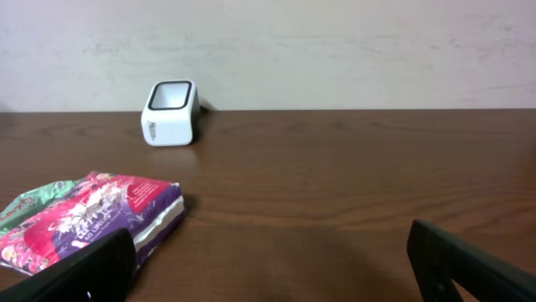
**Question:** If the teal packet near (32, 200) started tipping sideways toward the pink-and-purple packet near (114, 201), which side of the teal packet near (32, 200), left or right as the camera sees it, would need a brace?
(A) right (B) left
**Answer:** A

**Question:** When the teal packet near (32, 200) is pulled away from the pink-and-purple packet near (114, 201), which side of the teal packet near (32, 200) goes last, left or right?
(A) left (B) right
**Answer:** B

